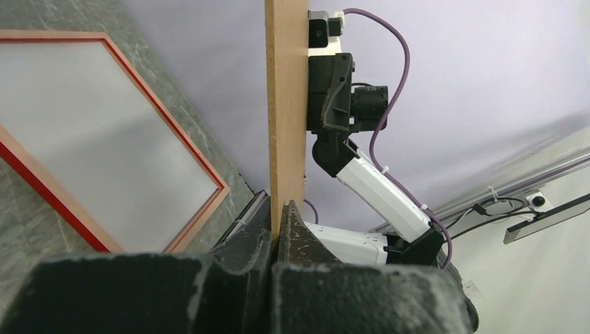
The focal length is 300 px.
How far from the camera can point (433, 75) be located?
2.333 feet

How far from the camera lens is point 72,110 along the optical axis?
0.499 meters

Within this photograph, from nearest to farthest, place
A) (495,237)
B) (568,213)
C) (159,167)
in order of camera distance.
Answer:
(159,167) → (568,213) → (495,237)

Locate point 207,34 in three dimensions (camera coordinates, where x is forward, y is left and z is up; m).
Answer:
(0.784, 0.227, 0.353)

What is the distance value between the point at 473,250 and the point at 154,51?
1136 millimetres

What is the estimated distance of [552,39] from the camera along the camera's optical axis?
644 mm

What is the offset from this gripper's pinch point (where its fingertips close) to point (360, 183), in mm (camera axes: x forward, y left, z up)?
(353, -117, -7)

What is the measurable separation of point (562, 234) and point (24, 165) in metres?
1.265

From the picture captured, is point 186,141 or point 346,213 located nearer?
point 186,141

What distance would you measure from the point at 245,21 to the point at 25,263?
2.162 feet

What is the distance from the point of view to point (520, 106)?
701mm

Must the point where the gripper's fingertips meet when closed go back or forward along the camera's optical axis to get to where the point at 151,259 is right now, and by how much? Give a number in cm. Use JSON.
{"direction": "back", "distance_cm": 11.5}

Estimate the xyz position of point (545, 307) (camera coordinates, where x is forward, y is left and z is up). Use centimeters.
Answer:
(96.3, -81.4, -45.0)

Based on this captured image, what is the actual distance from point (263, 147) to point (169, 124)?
0.264m

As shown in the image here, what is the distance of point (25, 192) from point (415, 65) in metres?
0.769

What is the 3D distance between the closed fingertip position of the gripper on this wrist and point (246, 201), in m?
0.681

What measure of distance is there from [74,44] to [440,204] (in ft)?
3.028

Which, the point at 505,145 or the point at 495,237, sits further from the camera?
the point at 495,237

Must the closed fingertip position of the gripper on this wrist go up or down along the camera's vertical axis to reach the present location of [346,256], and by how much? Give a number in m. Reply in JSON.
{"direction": "down", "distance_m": 0.143}

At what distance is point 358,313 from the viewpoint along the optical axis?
0.030 m

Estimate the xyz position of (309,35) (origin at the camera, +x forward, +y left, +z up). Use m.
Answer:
(0.404, -0.021, 0.181)

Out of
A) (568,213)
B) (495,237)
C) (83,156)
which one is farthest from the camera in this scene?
(495,237)

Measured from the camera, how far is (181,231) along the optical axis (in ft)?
1.872

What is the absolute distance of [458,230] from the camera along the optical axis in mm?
796

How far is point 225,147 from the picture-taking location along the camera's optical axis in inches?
34.77

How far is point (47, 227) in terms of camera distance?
15.25 inches
